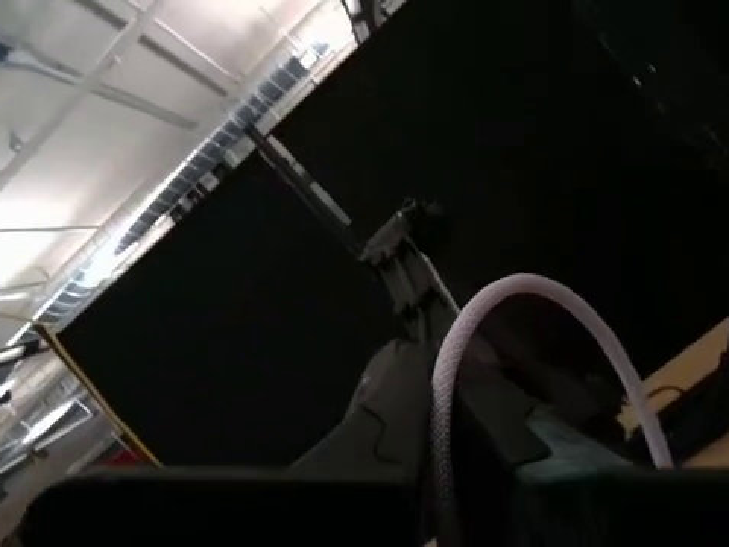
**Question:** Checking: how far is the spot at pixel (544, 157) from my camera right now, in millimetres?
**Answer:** 1266 mm

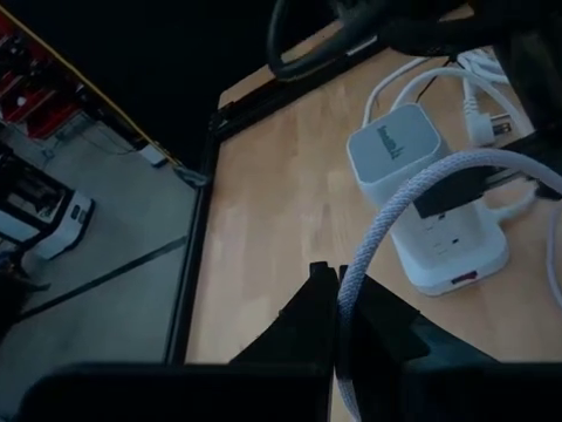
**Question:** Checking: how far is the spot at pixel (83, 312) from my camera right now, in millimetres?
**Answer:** 2466 mm

